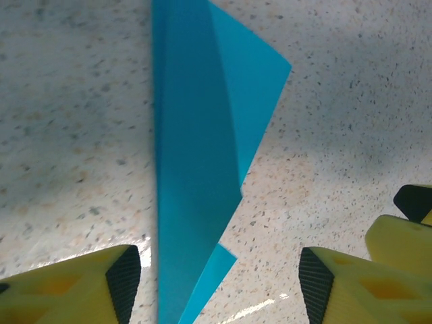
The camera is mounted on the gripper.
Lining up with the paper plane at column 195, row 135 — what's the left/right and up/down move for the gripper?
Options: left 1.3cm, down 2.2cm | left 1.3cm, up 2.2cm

left 1.3cm, up 2.2cm

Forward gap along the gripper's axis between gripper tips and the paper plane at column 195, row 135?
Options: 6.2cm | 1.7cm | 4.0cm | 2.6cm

6.2cm

